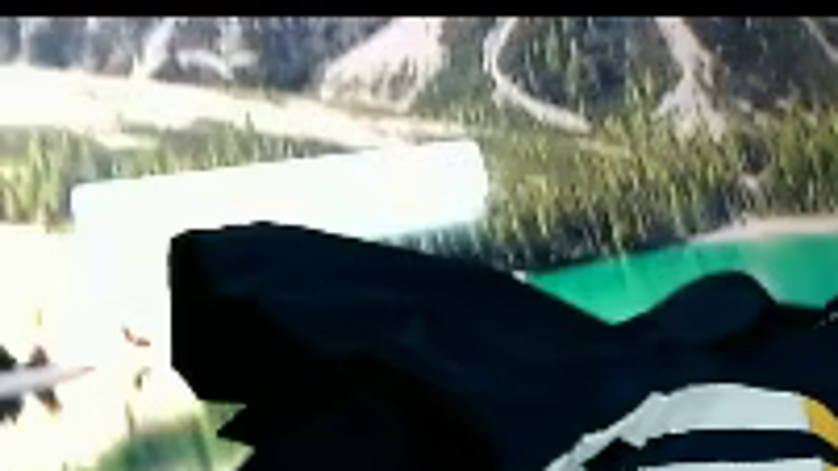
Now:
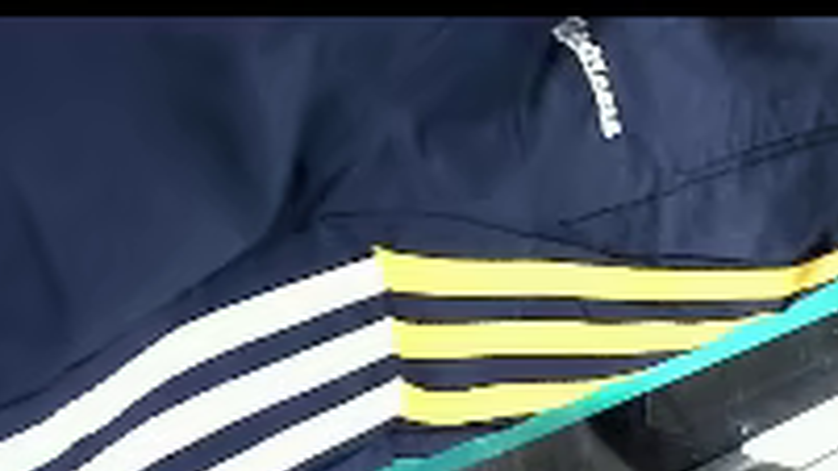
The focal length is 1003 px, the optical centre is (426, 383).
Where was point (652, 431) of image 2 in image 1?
out of view
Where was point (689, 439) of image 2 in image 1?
out of view
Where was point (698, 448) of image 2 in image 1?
out of view
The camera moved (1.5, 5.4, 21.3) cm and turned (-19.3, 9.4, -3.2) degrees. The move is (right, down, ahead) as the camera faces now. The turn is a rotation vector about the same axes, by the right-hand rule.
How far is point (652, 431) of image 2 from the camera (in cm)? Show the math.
Match in image 1: out of view, so can't triangulate
Depth ≈ 39.8 cm
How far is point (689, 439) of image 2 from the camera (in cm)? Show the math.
Match in image 1: out of view, so can't triangulate
Depth ≈ 40.8 cm
